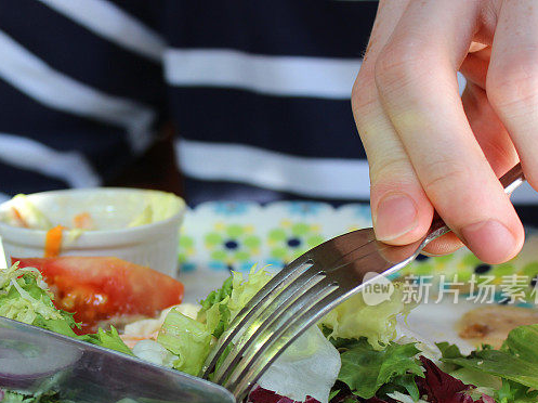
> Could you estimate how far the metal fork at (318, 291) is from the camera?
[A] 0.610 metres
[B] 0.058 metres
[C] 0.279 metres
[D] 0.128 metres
C
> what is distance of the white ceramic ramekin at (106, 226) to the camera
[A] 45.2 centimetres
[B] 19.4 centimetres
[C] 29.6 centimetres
A
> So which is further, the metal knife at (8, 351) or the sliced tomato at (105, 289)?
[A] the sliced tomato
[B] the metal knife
A
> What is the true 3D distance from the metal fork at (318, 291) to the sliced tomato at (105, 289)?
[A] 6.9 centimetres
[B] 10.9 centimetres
B
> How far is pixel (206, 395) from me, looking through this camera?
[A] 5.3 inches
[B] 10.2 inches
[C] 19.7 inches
B
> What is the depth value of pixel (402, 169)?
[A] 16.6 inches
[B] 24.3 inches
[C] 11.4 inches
C
